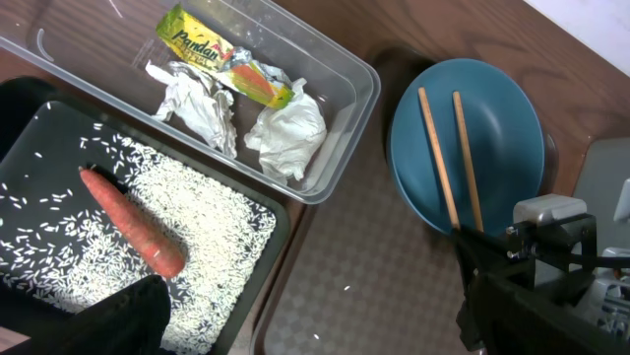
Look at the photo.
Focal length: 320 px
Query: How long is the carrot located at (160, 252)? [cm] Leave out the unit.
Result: 12.8
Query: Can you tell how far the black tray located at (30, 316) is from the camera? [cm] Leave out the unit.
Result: 27.6
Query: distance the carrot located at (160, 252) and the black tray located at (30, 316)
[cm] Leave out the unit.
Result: 12.0
